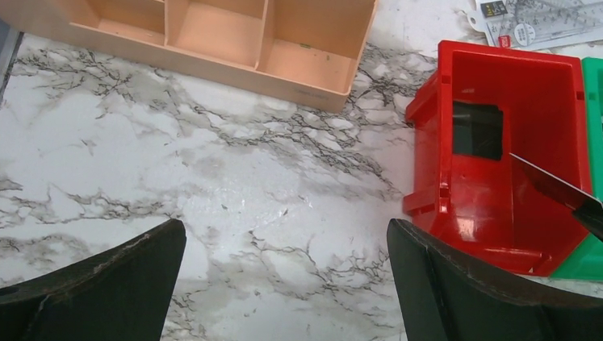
Pixel (348, 84) appears at a camera distance of 32 cm.
Pixel (458, 108) lies at roughly 35 cm from the camera.
The picture puts pixel (261, 180) at a depth of 32 cm.
The range from the camera to pixel (358, 139) is 34 cm.
Looking through the camera, pixel (93, 160) is about 32 cm away.
Measured point to point, pixel (261, 180) and pixel (348, 84) are 12 cm apart.
The estimated distance from pixel (199, 185) to pixel (524, 98) is 31 cm.
